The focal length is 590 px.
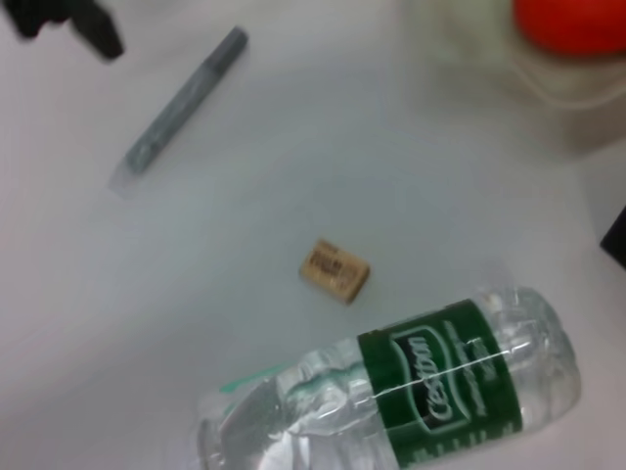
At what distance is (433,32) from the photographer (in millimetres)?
378

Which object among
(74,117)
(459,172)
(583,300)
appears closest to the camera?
(583,300)

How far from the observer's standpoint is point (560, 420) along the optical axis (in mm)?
280

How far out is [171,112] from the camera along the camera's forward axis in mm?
372

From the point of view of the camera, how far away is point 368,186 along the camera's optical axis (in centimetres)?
34.3

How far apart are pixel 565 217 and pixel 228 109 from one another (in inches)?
8.33

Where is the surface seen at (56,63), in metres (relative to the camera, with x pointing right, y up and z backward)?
(-0.184, 0.121, -0.417)

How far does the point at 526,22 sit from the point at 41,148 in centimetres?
30.9

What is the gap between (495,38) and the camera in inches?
13.78

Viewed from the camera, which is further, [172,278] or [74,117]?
[74,117]

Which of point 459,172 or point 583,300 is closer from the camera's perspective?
point 583,300

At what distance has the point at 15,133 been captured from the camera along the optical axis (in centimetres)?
39.9

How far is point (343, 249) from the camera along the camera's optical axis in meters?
0.329

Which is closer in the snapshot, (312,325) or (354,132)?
(312,325)

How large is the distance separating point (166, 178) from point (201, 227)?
0.141 feet

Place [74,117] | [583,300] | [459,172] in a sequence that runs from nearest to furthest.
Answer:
[583,300]
[459,172]
[74,117]

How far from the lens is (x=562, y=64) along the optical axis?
0.342 meters

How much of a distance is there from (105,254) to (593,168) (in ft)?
0.922

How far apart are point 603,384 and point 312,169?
19.0 cm

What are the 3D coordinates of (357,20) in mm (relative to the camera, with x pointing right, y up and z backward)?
(25, 142, -391)

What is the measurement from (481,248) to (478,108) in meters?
0.089

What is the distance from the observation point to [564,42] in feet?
1.076

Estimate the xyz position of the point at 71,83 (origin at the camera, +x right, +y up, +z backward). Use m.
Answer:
(-0.169, 0.104, -0.408)
